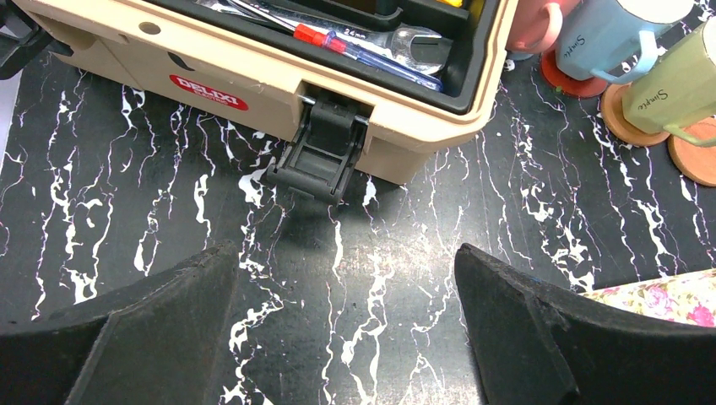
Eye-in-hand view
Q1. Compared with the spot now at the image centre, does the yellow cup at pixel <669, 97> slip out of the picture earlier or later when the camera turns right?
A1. Later.

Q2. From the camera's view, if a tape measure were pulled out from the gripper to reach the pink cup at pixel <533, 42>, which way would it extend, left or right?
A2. Right.

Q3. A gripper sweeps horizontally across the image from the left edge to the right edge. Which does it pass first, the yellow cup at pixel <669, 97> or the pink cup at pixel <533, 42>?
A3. The pink cup.

